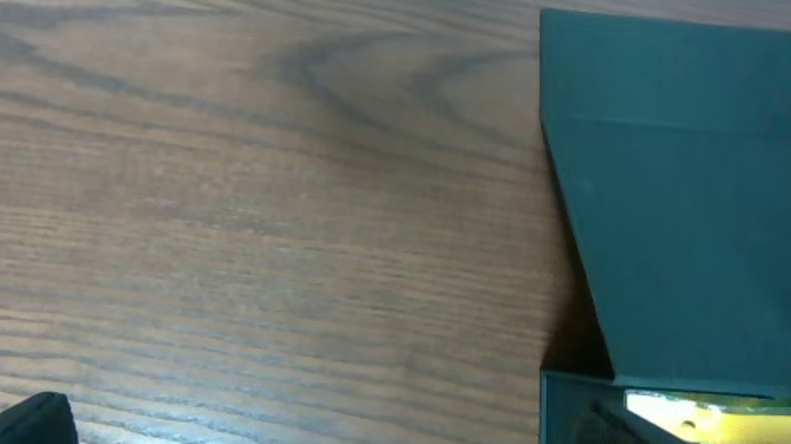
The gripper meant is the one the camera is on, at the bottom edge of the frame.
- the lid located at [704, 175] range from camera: 339 millimetres
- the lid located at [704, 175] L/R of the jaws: right
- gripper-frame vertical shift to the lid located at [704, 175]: down 44 millimetres
